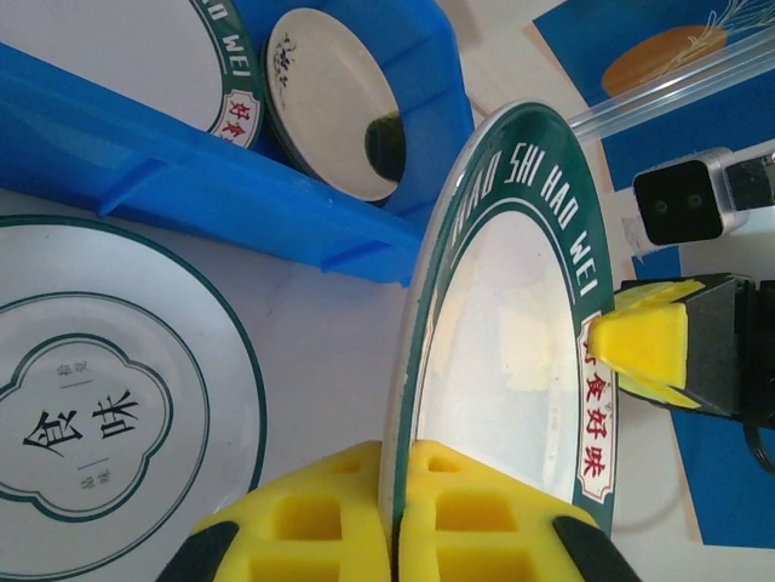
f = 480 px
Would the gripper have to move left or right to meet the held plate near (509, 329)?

right

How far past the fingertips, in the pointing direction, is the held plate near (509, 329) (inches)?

2.8

